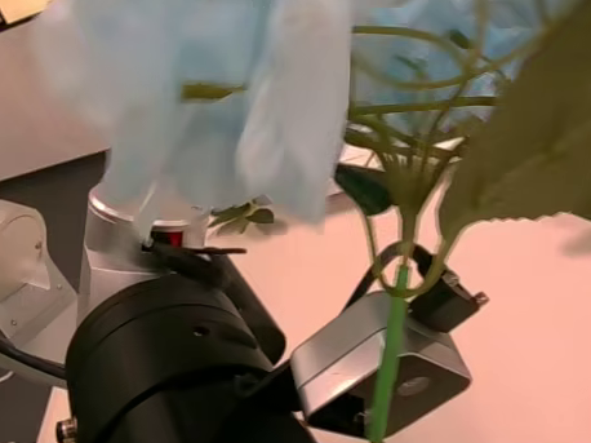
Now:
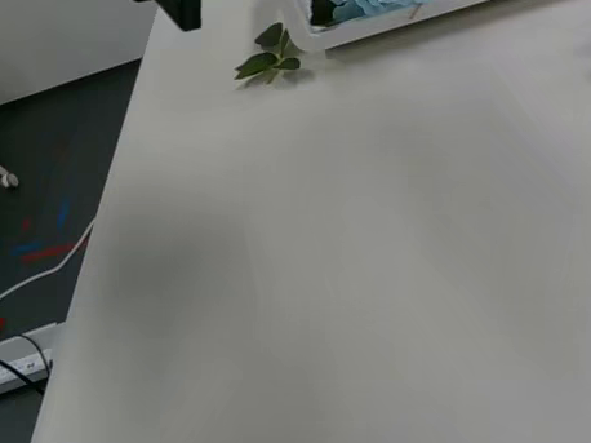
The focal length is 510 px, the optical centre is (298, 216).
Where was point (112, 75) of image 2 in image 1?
[78, 166]
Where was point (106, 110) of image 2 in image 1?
[69, 202]
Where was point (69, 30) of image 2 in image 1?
[35, 122]
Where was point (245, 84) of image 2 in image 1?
[217, 232]
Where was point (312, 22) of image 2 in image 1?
hidden
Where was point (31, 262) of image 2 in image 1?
out of view
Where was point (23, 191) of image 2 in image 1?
out of view
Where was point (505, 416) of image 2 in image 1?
out of view
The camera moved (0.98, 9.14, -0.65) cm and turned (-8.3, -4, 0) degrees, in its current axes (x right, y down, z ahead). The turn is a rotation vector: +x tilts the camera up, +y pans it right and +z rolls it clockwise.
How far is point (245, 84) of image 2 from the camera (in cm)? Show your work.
Match in image 1: (217, 232)
Lens distortion: small
Corrected for the turn = (217, 232) rotated by (8.3, 4, 0) degrees = (253, 158)
Disparity in y = 158 - 84 = 74 px
Pixels from centre = 158 - 216 = -58 px
Depth = (focal length × move down - pixels from centre × move ahead) / disparity = (510 × 9.14 - (-58) × (-0.65)) / 74 = (4661.4 - 37.7) / 74 = 4623.7 / 74 = 62.5 cm
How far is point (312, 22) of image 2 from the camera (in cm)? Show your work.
Match in image 1: hidden, so can't triangulate
Depth by eye ≈ 60.0 cm
